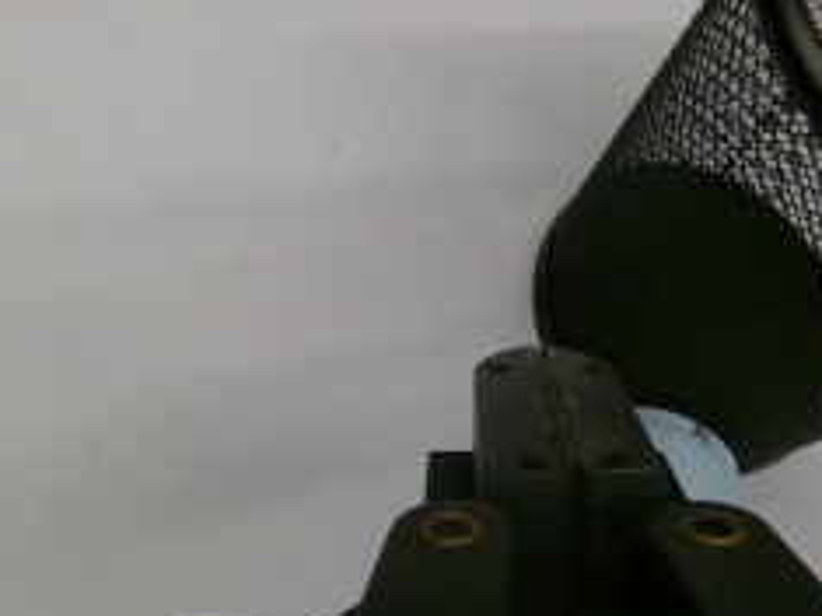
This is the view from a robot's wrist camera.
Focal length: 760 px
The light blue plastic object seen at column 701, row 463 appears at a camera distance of 151 mm.
